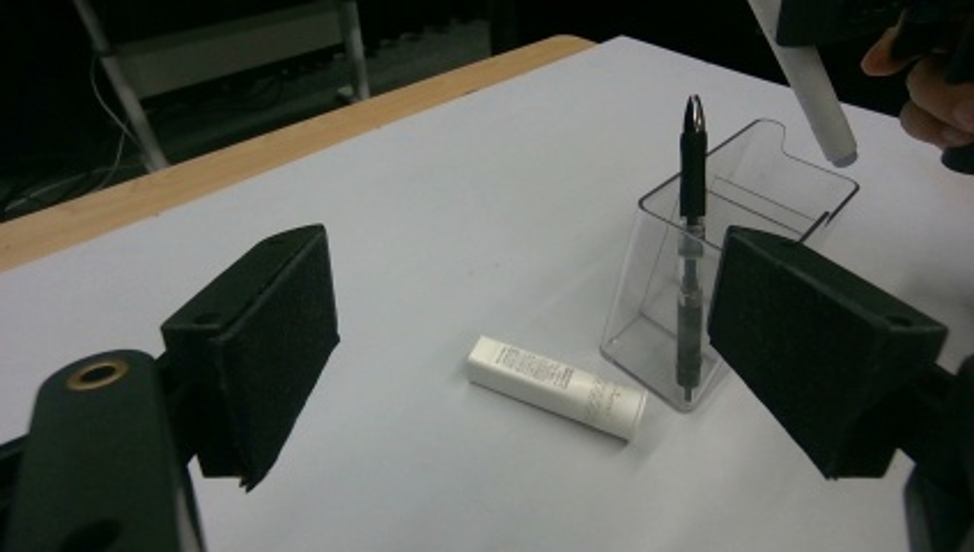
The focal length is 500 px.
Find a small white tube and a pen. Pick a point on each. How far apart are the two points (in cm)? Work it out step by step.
Small white tube: pixel (531, 378), depth ~ 24.4 cm
Pen: pixel (694, 129), depth ~ 22.1 cm
Offset in the image plane ~ 13.5 cm
Depth offset = 24.4 - 22.1 = 2.3 cm
Total distance = sqrt(offset in the image plane**2 + depth offset**2) = sqrt(13.5**2 + 2.3**2) = 13.7 cm
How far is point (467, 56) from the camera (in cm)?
233.1
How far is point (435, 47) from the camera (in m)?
2.436
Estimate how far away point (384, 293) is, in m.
0.315
